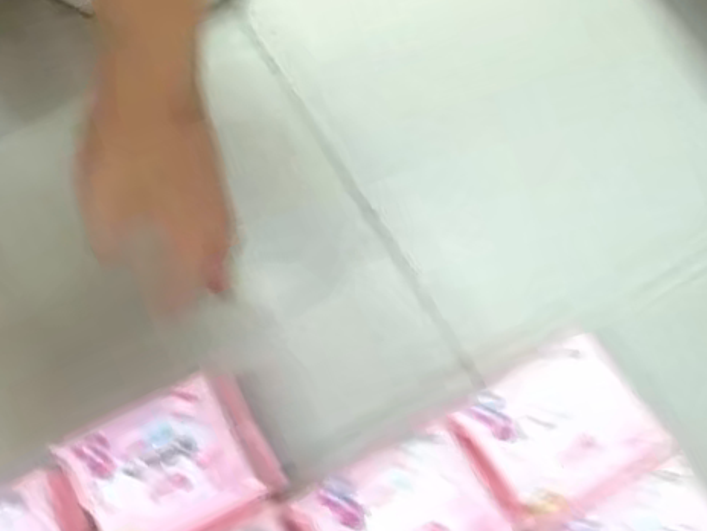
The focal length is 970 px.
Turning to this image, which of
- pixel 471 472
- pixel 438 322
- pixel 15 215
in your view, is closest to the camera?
pixel 471 472

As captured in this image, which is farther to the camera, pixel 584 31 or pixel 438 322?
pixel 584 31

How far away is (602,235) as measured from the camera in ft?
2.418

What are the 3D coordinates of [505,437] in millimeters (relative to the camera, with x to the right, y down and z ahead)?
(89, 101, 579)

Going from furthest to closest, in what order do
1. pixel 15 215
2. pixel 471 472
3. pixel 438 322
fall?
pixel 15 215
pixel 438 322
pixel 471 472

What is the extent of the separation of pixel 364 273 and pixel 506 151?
15.4 cm

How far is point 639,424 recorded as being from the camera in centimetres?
58.3

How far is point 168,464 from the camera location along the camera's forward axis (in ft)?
1.854

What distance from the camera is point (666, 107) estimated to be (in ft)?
2.508

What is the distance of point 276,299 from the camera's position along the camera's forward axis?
703 millimetres

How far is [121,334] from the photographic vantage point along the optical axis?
29.25 inches

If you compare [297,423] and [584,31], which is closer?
[297,423]

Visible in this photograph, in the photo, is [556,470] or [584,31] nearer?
[556,470]

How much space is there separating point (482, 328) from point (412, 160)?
0.455 feet

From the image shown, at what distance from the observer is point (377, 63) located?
2.520 feet

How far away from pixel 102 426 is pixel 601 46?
0.486 metres

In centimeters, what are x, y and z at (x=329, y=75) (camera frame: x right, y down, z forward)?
(-1.8, -14.7, 75.3)

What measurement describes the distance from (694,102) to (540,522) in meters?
0.370

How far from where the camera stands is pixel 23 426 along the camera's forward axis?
710 millimetres

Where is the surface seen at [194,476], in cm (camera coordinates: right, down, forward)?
(-9.2, 12.2, 56.2)

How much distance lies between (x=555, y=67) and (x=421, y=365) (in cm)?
27.1

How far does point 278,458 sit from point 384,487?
0.078m

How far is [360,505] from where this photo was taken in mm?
558
